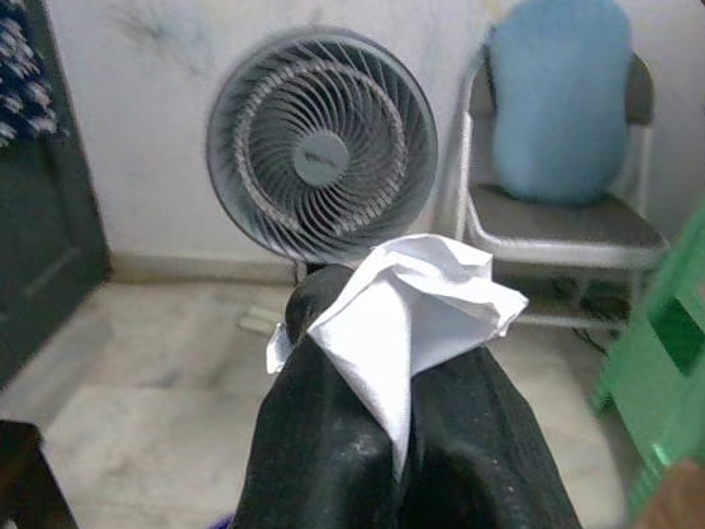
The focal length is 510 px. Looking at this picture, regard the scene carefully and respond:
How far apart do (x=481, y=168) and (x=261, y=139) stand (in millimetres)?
776

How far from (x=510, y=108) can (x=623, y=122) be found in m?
0.23

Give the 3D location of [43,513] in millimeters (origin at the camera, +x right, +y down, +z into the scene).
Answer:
(-351, 282, 577)

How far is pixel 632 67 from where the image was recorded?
3.535ft

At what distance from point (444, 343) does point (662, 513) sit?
92.1 centimetres

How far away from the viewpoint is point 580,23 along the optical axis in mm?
1053

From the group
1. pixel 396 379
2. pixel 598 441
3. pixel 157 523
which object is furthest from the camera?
pixel 598 441

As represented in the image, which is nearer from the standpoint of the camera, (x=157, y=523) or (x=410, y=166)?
(x=410, y=166)

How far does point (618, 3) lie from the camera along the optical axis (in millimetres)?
1104

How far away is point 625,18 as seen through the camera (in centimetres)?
104.8

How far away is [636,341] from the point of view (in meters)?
0.97

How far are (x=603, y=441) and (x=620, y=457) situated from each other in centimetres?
4.2

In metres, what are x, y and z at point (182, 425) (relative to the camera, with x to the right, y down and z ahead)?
(-0.344, 0.327, 1.036)

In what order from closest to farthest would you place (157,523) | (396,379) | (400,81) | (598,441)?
(396,379) < (400,81) < (157,523) < (598,441)

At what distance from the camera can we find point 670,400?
85.8 cm

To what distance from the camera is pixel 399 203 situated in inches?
23.50

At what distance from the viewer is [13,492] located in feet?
1.67

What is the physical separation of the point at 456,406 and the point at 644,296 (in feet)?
3.42

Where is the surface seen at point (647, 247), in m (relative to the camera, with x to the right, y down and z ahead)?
(0.531, -0.031, 0.948)

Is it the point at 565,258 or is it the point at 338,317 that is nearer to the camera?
the point at 338,317

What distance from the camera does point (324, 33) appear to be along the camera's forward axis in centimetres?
52.9

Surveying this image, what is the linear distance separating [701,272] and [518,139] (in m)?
0.43

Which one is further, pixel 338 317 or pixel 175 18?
pixel 175 18
